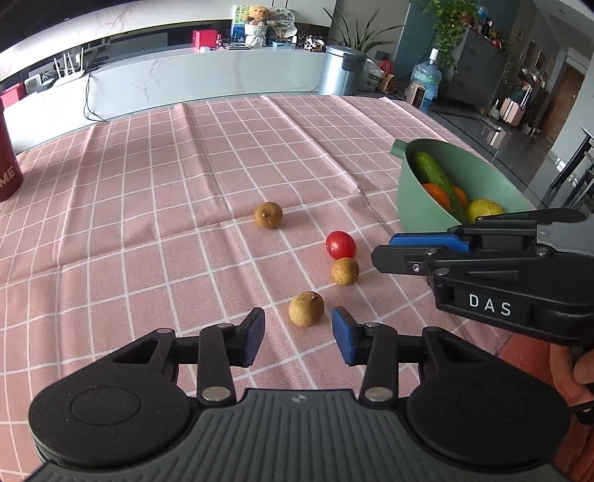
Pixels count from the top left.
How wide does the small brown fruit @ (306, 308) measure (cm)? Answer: 2.7 cm
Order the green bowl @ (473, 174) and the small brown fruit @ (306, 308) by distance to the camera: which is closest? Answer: the small brown fruit
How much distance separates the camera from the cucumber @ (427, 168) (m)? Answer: 0.277 m
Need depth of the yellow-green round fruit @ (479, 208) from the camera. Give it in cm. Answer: 28.2 cm
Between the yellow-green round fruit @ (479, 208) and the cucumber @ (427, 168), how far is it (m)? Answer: 0.085 m
